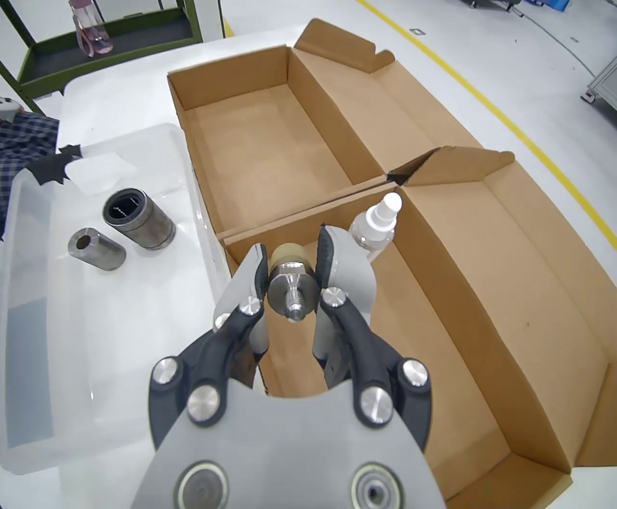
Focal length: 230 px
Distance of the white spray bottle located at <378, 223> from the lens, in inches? 7.4
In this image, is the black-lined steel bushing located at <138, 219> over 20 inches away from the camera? no
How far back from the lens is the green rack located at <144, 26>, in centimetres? 86.1
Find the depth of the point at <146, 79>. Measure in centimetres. 45.4
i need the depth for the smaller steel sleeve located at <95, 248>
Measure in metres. 0.256
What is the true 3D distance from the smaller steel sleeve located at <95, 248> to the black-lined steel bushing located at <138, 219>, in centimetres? 6.7
